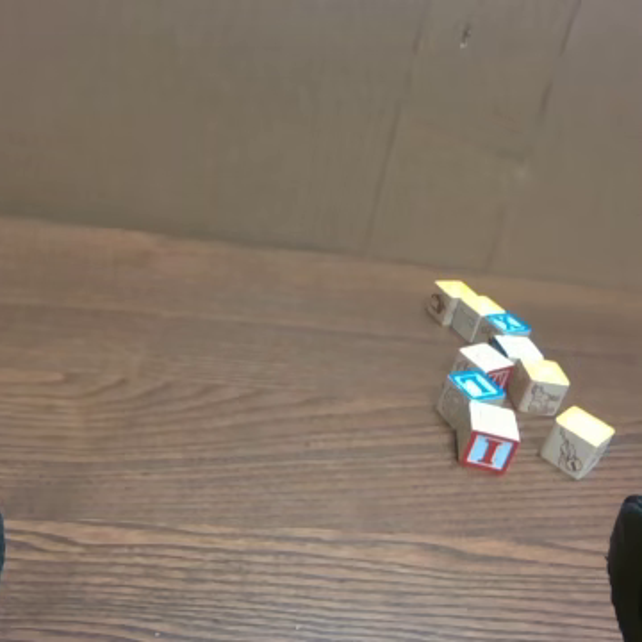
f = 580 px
### The blue-bordered block at (507, 323) is on the left or the right of the end effector?
Options: right | left
right

### Determine the axial distance between the fingertips and the picture-faced block at (487, 439).
Options: 13.7 cm | 21.7 cm
21.7 cm

### Tell me the along-axis distance from the gripper's tips to the blue-bordered block at (507, 323).
Options: 18.9 cm | 36.3 cm
36.3 cm

### Which way is the picture-faced block at (487, 439) from the fingertips, left or right, and how far?
Options: 11.7 cm to the left | 11.7 cm to the right
11.7 cm to the right

